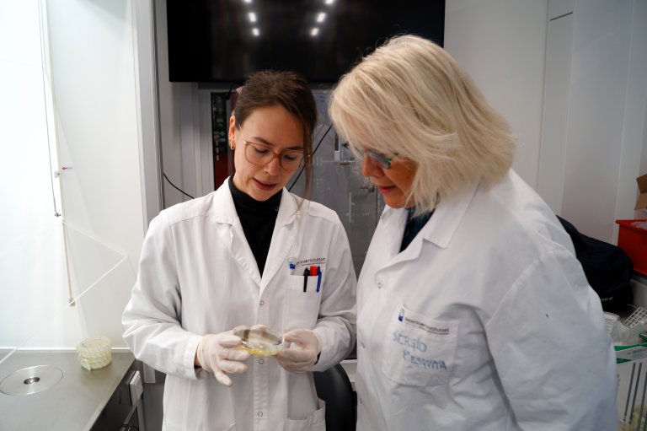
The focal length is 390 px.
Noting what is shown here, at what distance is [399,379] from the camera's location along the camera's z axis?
94cm

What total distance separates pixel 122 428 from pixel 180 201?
121 centimetres

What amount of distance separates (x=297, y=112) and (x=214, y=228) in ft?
1.34

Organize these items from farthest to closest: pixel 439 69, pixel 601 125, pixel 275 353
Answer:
pixel 601 125, pixel 275 353, pixel 439 69

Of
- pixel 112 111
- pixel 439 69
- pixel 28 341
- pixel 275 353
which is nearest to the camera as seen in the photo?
pixel 439 69

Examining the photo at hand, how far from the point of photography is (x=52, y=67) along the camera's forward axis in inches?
60.6

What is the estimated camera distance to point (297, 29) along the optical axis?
2.08 m

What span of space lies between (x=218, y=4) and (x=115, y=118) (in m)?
0.82

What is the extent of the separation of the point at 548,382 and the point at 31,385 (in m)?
1.63

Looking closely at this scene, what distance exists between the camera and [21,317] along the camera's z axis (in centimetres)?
127

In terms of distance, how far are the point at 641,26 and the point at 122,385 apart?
3.06 metres

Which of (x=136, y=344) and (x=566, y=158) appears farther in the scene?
(x=566, y=158)

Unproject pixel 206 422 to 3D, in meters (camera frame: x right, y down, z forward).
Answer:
(-0.32, 0.56, 1.08)

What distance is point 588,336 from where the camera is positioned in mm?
781

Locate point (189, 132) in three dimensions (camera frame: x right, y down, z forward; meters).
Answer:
(-0.79, -0.49, 2.33)

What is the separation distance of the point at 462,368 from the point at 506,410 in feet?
0.50

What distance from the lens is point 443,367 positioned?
34.9 inches

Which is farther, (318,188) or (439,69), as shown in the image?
(318,188)

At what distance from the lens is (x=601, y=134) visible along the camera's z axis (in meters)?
2.18

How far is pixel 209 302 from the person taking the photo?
1079 mm

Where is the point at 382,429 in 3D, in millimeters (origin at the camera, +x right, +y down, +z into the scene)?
(157, 564, 1041)

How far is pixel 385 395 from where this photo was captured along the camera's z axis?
3.26 feet
